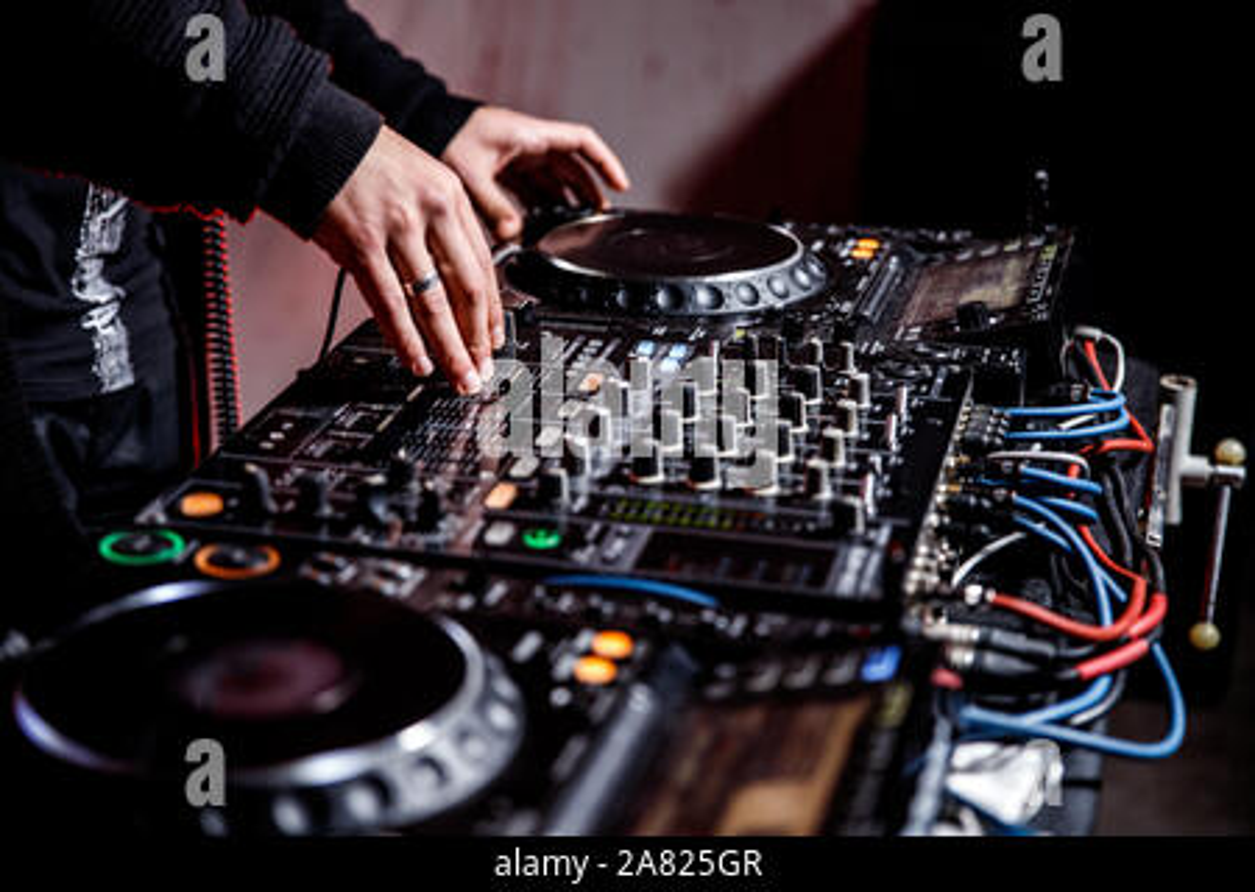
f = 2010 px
Q1. What is the real-world size of the black jog wheel platter at <670, 266> at its longest in meters? No need to be exact.
A1. about 0.2m

Q2. How far away does the black jog wheel platter at <670, 266> sit from the point where this was shot in meters? No need to be exact.
A2. about 1.3m

